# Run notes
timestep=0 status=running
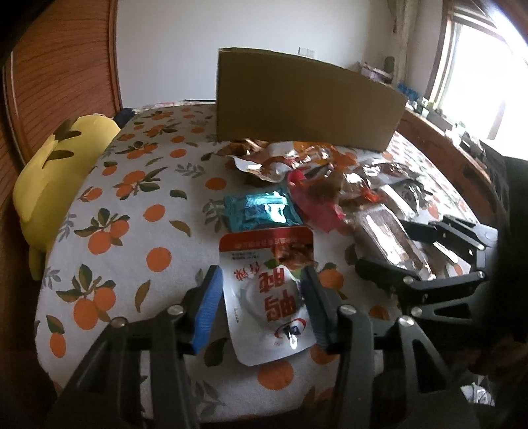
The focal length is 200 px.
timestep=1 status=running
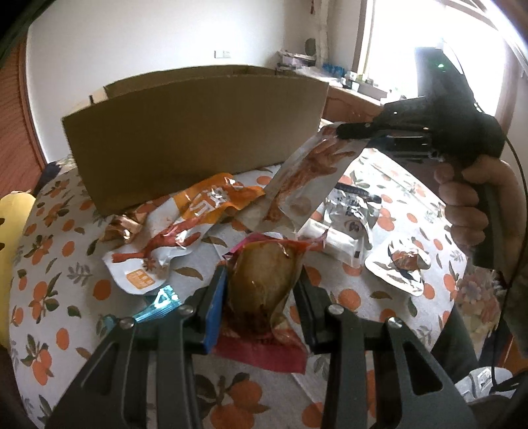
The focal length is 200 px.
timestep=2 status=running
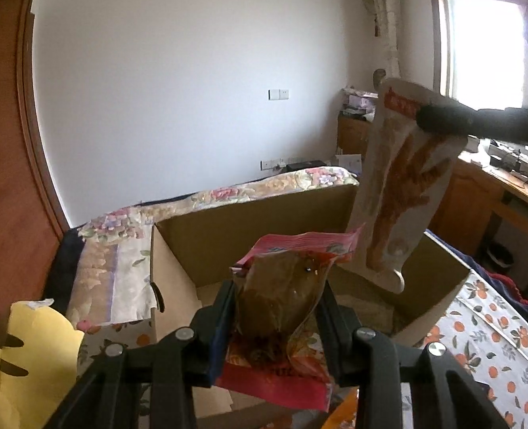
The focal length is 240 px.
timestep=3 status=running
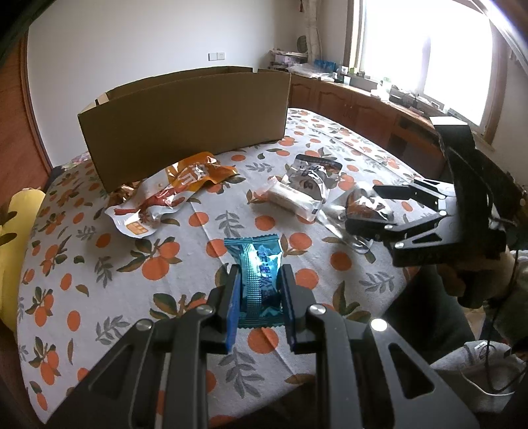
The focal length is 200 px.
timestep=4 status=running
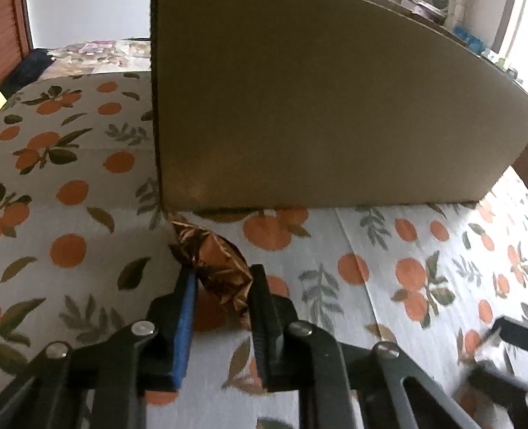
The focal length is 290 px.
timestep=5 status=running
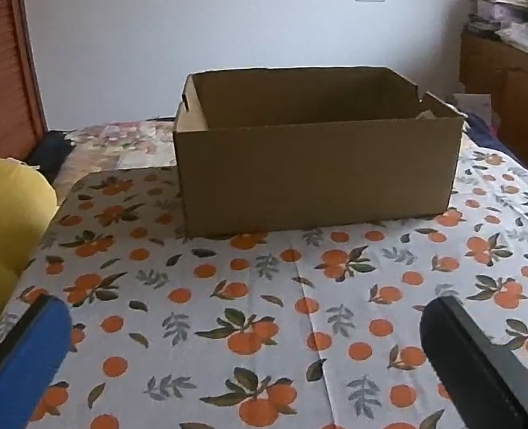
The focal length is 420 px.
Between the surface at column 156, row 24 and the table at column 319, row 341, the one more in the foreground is the table at column 319, row 341.
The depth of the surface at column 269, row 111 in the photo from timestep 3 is 28.5 cm.
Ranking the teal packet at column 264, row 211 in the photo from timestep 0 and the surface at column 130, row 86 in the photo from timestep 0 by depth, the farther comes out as the surface at column 130, row 86 in the photo from timestep 0.
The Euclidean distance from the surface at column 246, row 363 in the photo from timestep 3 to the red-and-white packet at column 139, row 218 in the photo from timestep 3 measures 16.5 cm.
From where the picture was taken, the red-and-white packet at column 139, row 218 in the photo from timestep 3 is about 17.9 cm away.
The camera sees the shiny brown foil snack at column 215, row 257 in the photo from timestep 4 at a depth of 11.2 cm.
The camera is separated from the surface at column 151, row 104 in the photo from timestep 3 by 18.5 cm.
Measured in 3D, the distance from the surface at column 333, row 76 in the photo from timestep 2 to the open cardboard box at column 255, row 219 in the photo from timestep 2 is 203.7 cm.
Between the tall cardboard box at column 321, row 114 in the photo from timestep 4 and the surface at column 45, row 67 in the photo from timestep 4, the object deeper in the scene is the surface at column 45, row 67 in the photo from timestep 4.
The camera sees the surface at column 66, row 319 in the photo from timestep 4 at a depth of 9.5 cm.
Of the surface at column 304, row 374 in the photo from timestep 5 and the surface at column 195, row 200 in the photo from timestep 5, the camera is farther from the surface at column 195, row 200 in the photo from timestep 5.
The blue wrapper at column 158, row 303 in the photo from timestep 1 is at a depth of 11.5 cm.
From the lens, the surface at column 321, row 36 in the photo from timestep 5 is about 207.0 cm away.
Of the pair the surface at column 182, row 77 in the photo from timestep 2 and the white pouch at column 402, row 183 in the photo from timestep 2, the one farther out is the surface at column 182, row 77 in the photo from timestep 2.
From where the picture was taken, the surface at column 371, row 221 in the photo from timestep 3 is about 16.6 cm away.
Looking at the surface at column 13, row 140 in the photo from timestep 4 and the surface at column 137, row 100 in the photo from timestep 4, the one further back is the surface at column 137, row 100 in the photo from timestep 4.
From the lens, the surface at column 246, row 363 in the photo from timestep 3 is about 10.9 cm away.
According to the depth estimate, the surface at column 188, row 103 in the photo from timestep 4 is 9.9 cm from the camera.
